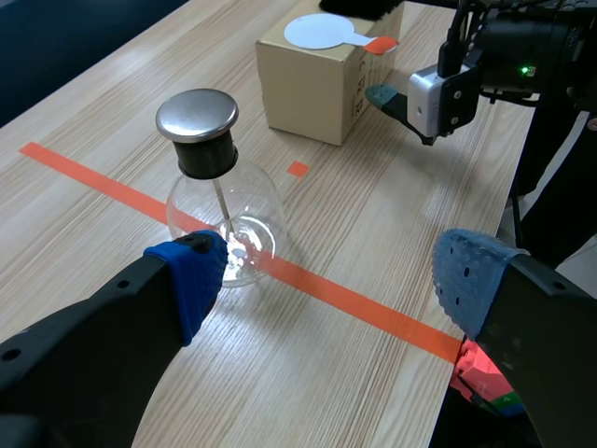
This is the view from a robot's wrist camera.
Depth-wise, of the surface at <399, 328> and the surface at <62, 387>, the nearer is the surface at <62, 387>.
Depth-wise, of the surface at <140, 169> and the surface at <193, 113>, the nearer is the surface at <193, 113>.
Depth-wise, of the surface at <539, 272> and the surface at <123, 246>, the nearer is the surface at <539, 272>.
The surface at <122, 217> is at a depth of 0.372 metres.
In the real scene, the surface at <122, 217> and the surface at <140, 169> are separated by 0.066 metres, point to point.
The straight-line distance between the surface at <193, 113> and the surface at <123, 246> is 0.192 metres.
